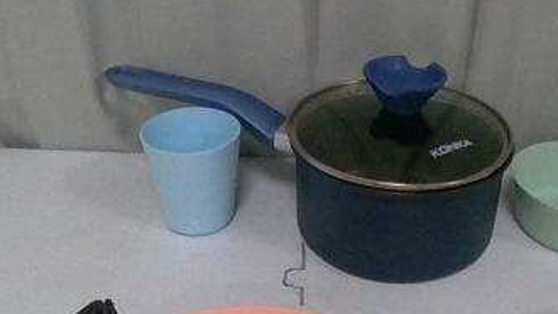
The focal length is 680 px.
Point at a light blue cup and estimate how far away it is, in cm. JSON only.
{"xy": [203, 193], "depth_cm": 52.3}
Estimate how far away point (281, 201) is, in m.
0.596
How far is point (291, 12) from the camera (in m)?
0.547
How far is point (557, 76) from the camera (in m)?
0.573
